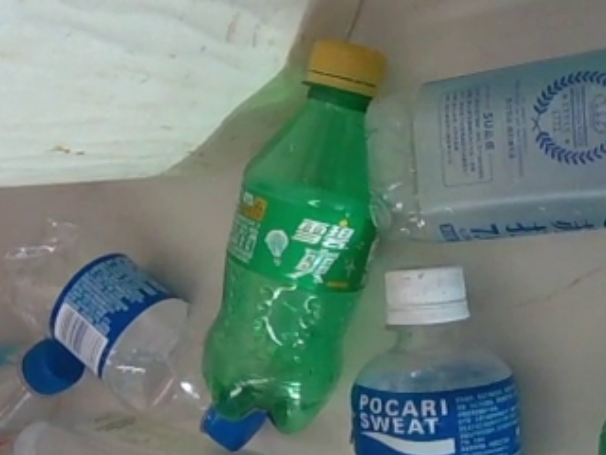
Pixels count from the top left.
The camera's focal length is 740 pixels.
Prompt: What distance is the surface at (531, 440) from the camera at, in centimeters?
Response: The camera is 30 centimeters from the surface at (531, 440).

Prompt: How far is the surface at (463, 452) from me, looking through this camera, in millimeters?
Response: I'd estimate 255 millimeters.

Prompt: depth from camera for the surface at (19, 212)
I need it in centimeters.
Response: 46 centimeters.

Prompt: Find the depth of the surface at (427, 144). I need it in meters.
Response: Maybe 0.26 meters.

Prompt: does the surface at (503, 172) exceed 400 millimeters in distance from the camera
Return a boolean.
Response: False

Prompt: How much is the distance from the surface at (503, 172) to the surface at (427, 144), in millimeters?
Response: The distance is about 28 millimeters.

